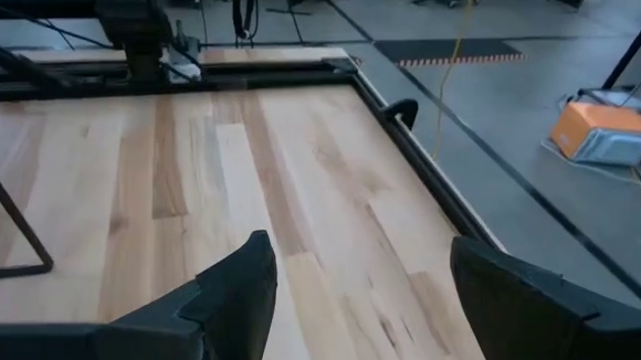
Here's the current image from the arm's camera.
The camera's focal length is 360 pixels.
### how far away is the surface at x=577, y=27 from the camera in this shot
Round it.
429 centimeters.

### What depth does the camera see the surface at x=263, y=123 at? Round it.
59 centimeters.

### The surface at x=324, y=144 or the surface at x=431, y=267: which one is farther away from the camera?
The surface at x=324, y=144.

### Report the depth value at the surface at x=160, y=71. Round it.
62 centimeters.

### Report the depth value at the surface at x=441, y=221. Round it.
46 centimeters.

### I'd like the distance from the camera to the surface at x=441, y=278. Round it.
39 centimeters.

